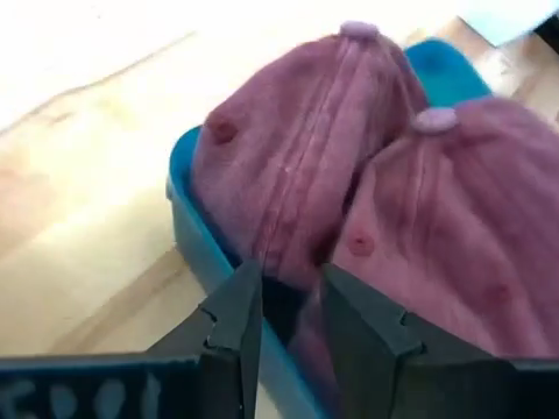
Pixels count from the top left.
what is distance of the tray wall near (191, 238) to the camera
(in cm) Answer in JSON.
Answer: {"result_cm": 14.9}
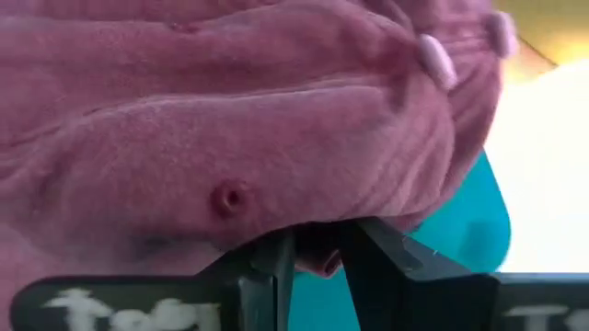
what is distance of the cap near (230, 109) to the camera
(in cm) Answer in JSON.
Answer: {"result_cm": 7.7}
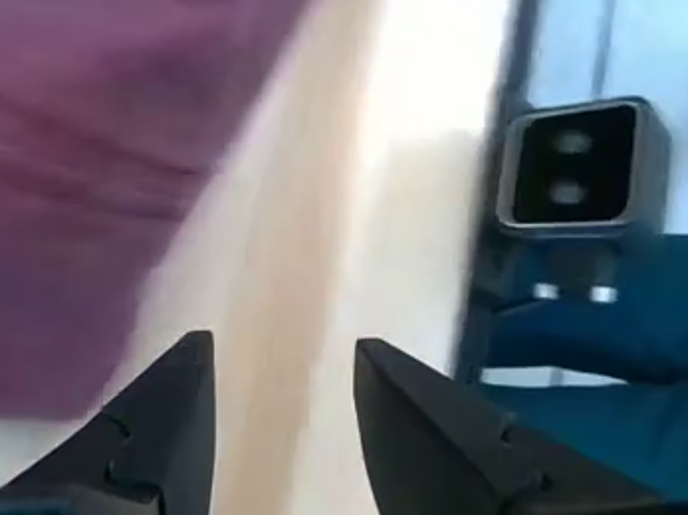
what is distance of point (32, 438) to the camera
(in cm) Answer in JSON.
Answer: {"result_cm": 12.3}
